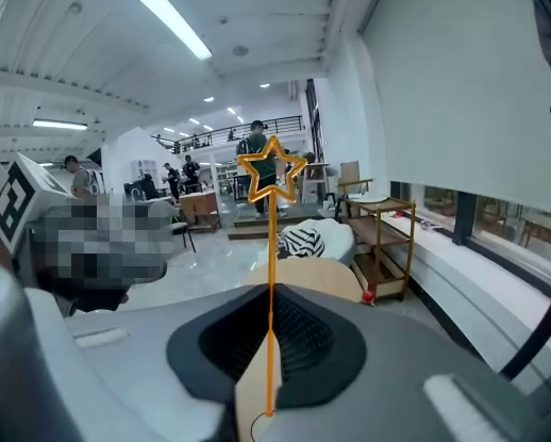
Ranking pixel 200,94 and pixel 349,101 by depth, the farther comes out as pixel 200,94.
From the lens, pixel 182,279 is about 1.52 metres away.
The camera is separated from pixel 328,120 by 2.66 metres.
